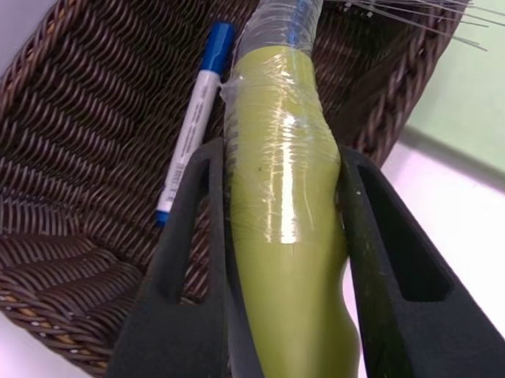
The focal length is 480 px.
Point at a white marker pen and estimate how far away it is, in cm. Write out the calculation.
Pixel: (221, 31)
Edges: (164, 224), (225, 22)
Span in pixels = √((225 − 164)² + (224 − 22)²) = 211 px
True span ≈ 14.6 cm
Distance from the camera = focal length × true span ÷ span in pixels = 480 × 14.6 ÷ 211 = 33.2 cm
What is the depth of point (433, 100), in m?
0.324
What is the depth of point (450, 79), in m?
0.325
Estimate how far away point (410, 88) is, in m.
0.226
